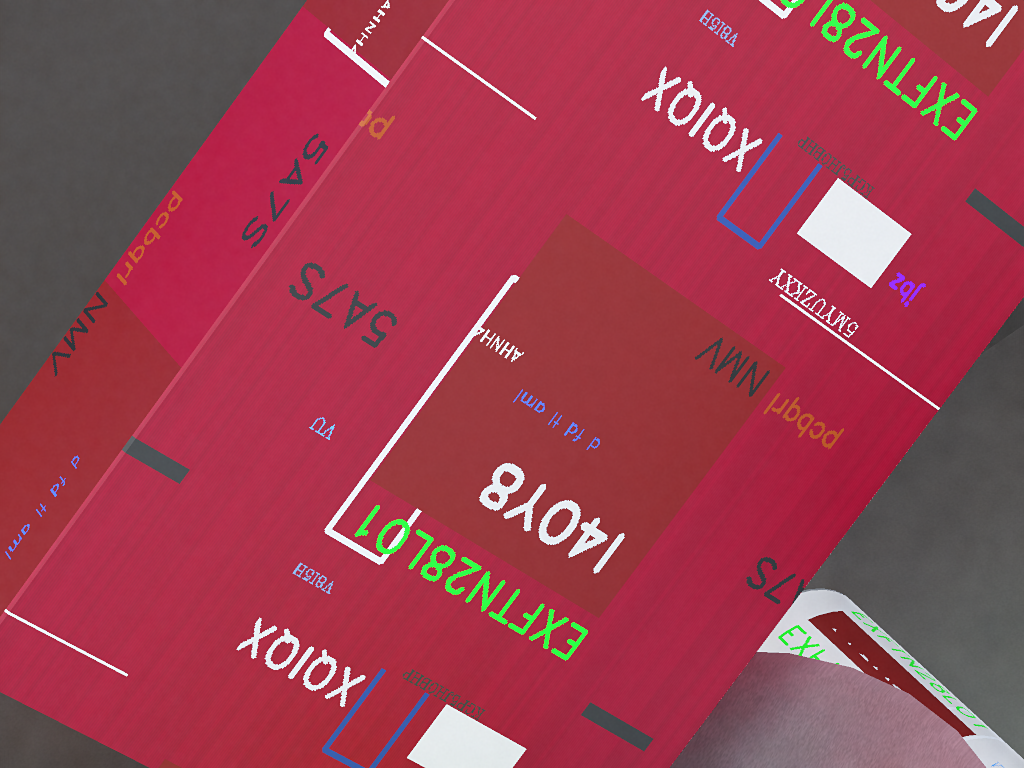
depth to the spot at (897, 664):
104.7 centimeters
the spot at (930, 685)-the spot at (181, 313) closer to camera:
the spot at (181, 313)
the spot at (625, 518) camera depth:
86.4 centimeters
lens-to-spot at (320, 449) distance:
81.6 centimeters
